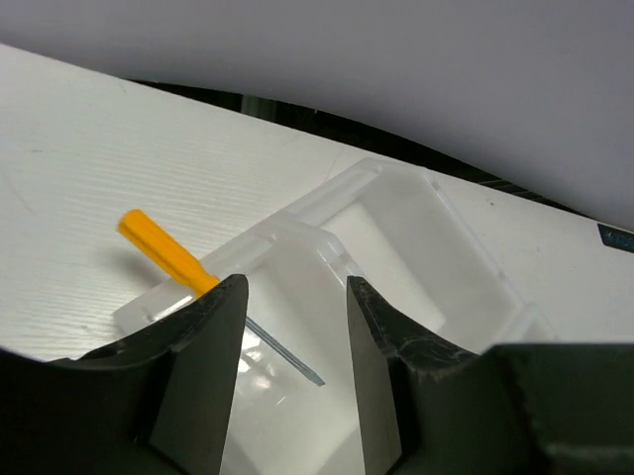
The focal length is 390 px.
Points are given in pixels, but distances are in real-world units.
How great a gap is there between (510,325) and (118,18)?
14.76 inches

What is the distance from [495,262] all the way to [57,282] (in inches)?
12.40

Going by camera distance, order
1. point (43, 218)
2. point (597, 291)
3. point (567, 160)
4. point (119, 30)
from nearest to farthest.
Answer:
point (43, 218) < point (119, 30) < point (567, 160) < point (597, 291)

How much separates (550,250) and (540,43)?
0.258 metres

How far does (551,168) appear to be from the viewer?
1.532 feet

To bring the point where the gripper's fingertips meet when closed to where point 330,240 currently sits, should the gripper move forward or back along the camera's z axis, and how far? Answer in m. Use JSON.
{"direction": "forward", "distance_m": 0.098}

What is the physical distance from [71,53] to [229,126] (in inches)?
5.38

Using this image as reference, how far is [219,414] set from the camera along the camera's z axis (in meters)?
0.111

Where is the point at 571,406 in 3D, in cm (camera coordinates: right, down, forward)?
(2.1, 1.3, 3.1)

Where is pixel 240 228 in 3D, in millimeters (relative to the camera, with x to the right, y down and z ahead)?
(-56, -11, 312)

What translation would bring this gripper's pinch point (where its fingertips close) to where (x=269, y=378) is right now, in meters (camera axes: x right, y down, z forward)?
(-0.023, 0.081, 0.128)

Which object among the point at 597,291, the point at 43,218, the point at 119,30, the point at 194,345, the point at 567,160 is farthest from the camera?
the point at 597,291

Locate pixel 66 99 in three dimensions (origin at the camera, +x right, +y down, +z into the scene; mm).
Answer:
(-183, -107, 290)

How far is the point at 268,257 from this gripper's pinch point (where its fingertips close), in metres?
0.127

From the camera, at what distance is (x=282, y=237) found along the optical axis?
0.262 metres

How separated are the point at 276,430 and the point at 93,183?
0.716 ft

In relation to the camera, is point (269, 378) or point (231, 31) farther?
point (231, 31)

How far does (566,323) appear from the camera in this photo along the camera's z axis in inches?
17.20

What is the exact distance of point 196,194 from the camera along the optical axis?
1.007 ft

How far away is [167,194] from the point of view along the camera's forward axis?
11.70 inches

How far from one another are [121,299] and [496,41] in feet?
1.130

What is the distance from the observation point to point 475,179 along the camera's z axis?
485 mm

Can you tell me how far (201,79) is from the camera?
35.4 centimetres

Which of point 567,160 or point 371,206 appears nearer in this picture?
point 371,206

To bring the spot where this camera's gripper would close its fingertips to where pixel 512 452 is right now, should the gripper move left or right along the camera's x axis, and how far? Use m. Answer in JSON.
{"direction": "right", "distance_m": 0.023}

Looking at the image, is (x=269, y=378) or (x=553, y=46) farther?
(x=553, y=46)

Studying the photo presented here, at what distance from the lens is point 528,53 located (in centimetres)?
31.9
